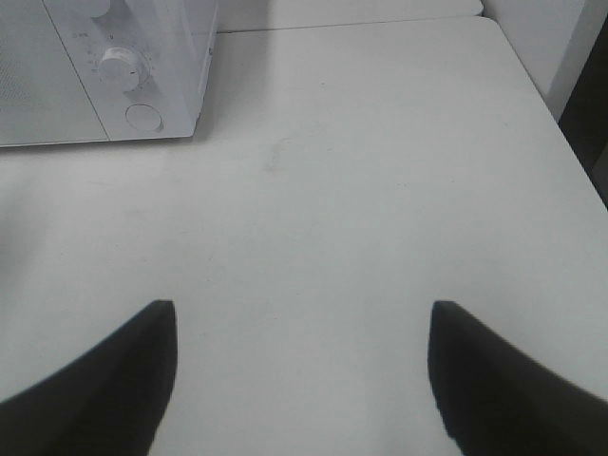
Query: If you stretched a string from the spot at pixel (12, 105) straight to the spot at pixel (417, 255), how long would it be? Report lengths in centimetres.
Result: Looks like 42.6 cm.
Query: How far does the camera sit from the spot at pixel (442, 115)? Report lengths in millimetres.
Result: 546 mm from the camera.
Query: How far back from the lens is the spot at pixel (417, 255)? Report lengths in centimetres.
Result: Estimated at 42.2 cm.
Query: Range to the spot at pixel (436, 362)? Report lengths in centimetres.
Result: It's 11.6 cm away.
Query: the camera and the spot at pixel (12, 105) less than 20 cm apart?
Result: no
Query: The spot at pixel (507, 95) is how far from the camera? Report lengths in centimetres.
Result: Roughly 56.6 cm from the viewpoint.
